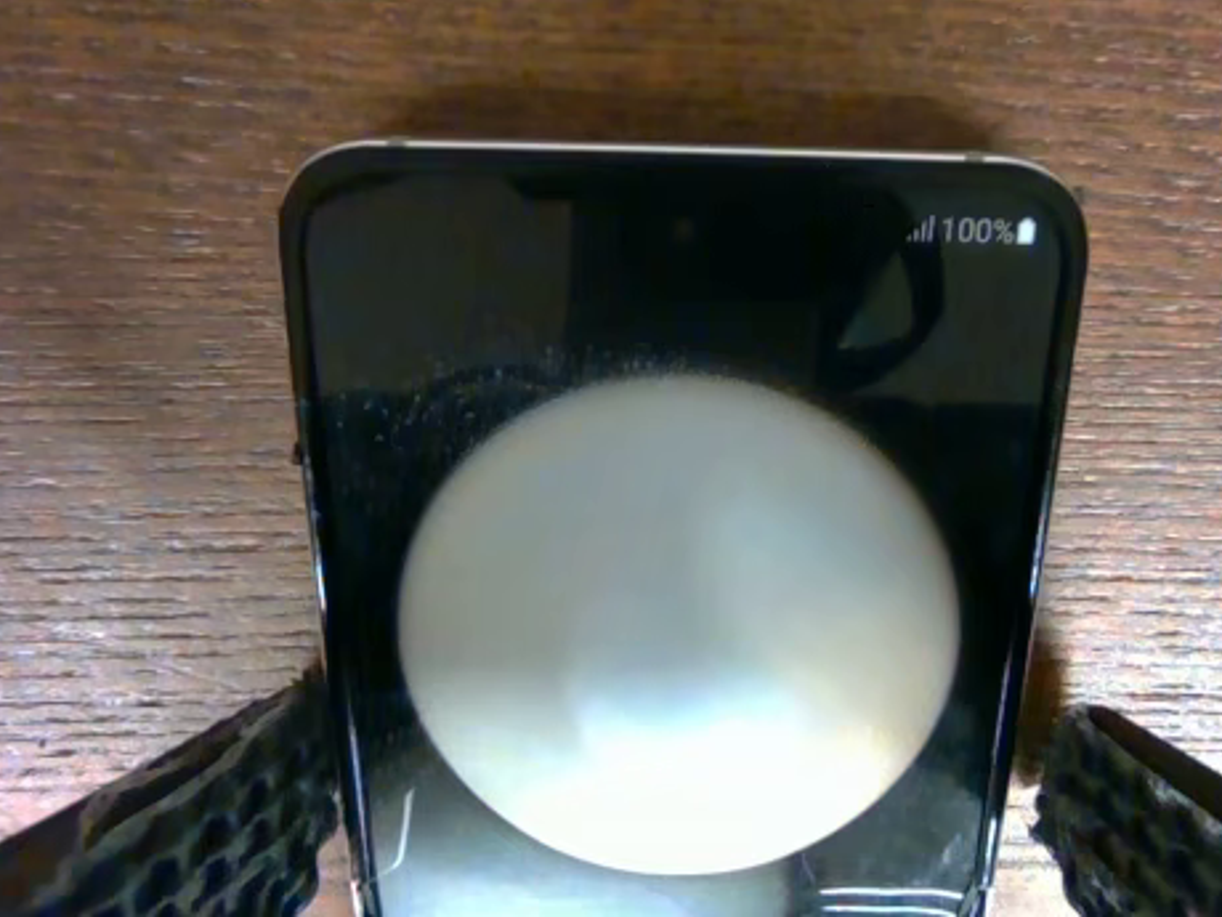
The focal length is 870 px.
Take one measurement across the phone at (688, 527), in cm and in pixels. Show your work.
Actual size ≈ 7.1 cm
Edge pixels: (312, 527), (1045, 527)
Size in pixels = 1045 − 312 = 733 px
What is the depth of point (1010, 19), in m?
0.079
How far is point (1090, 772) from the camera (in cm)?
9.3
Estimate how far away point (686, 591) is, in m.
0.078
